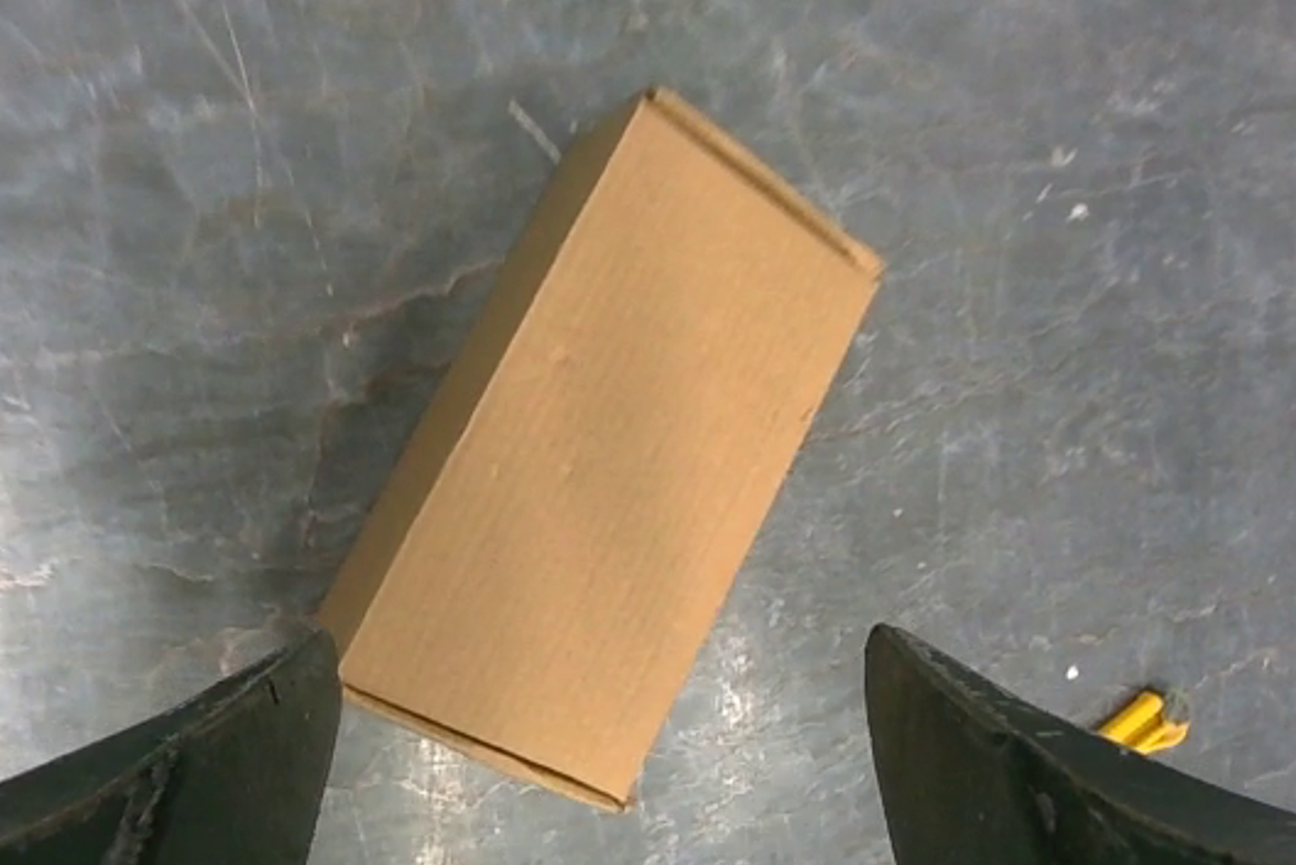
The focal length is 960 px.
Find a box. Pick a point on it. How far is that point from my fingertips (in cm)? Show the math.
Where the fingertips would meet: at (597, 657), depth ≈ 14.9 cm
Box: at (525, 601), depth ≈ 25.4 cm
Forward = object depth − fingertip depth = 25.4 − 14.9 = 10.5 cm
Right of the fingertips ≈ -2.1 cm
Down from the fingertips ≈ -0.1 cm
Total distance = √(forward² + right² + down²) = √(10.5² + (-2.1)² + (-0.1)²) = 10.7 cm
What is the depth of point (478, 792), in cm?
31.0
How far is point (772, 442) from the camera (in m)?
0.279
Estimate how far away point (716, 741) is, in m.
0.351
